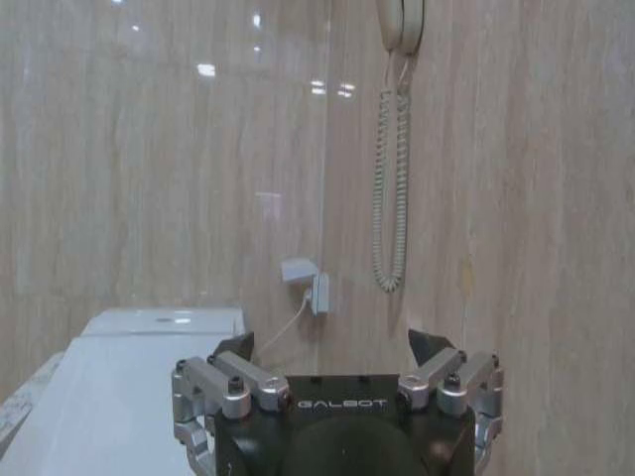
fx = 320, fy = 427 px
**Question:** What is the direct line distance between the surface at (618,455) and the surface at (126,287)? In centimetres, please. Digits only.
**Answer:** 112.7

**Question:** In this picture, how far from the camera is the surface at (618,455)? In centimetres, please. Digits only.
**Answer:** 19.6

**Question:** From where this photo was taken, how far away is the surface at (364,277)? In centimetres, please. Digits only.
**Answer:** 65.7

**Question:** What is the distance between the camera and the surface at (368,226)? In centimetres, please. Digits only.
**Answer:** 64.7

